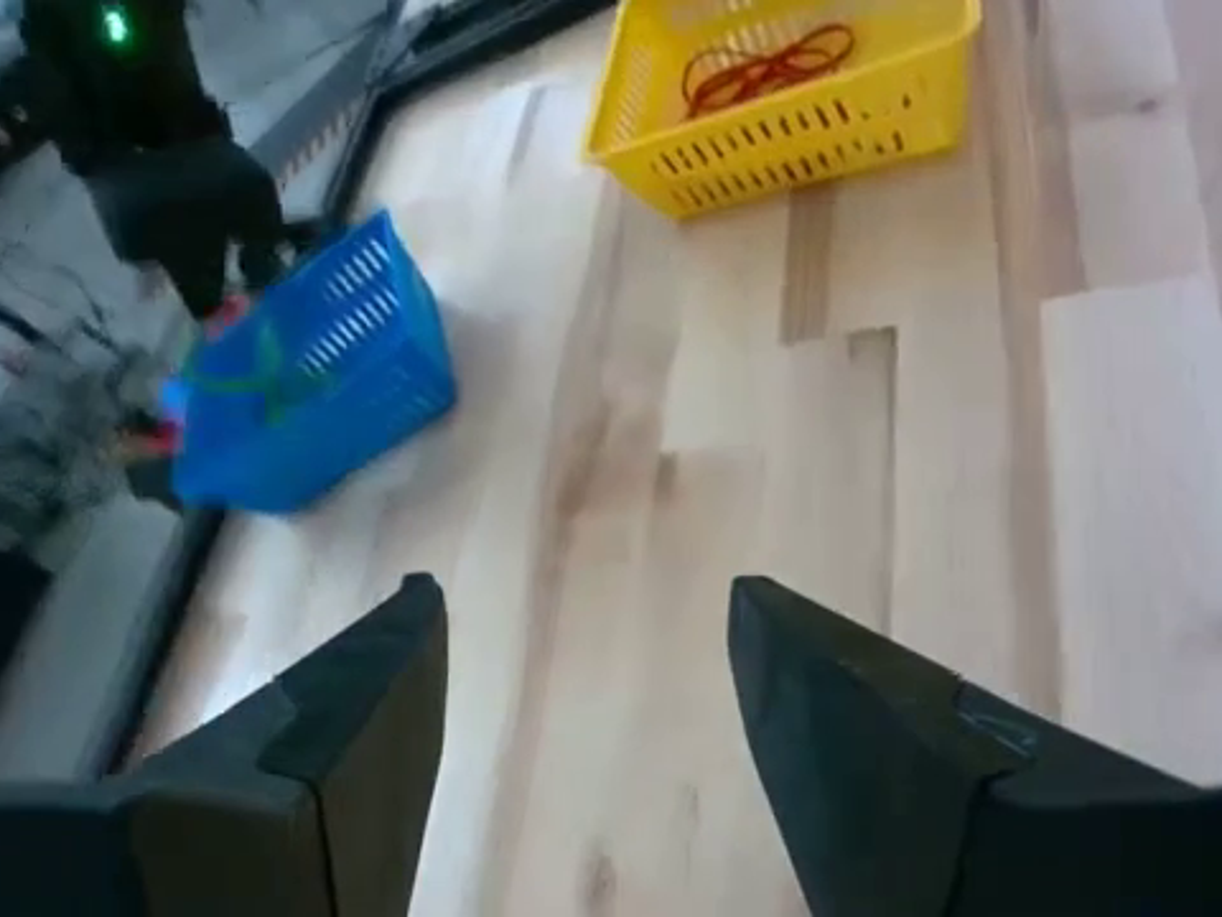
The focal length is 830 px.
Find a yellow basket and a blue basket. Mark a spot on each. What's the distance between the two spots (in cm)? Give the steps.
Yellow basket: at (879, 113), depth ≈ 29.6 cm
Blue basket: at (296, 416), depth ≈ 37.9 cm
Offset across the image ≈ 25.5 cm
Depth offset = 37.9 - 29.6 = 8.3 cm
Total distance = √(offset across the image² + depth offset²) = √(25.5² + 8.3²) = 26.8 cm
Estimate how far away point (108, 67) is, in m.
0.310
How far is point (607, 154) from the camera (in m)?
0.341
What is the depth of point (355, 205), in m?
0.575
